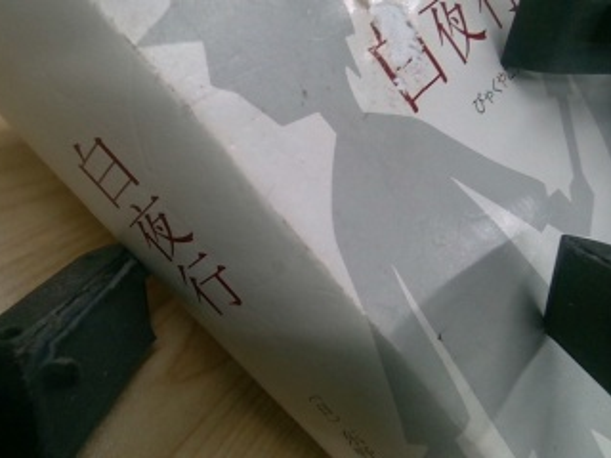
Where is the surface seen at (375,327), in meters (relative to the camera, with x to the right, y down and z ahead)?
(0.011, 0.016, 0.068)

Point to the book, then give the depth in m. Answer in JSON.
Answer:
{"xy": [430, 191], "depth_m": 0.080}

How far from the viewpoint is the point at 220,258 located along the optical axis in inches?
2.73

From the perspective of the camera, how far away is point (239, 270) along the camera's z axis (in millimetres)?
73

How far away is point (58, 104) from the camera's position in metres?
0.066

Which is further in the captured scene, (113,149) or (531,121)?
(531,121)

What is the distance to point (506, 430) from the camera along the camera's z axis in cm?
7.8

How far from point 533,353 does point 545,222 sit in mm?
31

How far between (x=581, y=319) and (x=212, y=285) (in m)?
0.070

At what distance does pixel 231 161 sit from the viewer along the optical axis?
62 mm

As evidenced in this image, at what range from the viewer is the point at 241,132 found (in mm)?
63

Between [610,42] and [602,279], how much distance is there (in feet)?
0.180

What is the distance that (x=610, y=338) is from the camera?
74mm

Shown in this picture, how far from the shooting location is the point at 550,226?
0.098 m

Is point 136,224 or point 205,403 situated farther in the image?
point 205,403

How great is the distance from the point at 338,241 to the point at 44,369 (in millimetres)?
46

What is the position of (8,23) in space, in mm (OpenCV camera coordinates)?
(-45, -31, 62)
